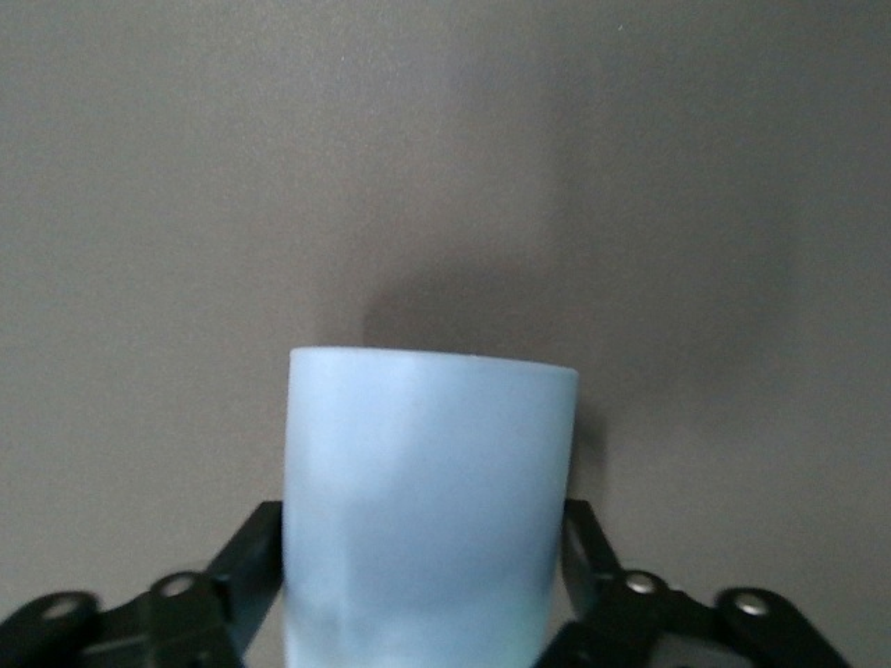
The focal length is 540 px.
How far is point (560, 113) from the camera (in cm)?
18.1
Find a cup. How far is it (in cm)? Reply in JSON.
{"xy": [428, 458], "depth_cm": 10.9}
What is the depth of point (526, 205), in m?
0.182
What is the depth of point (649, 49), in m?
0.178
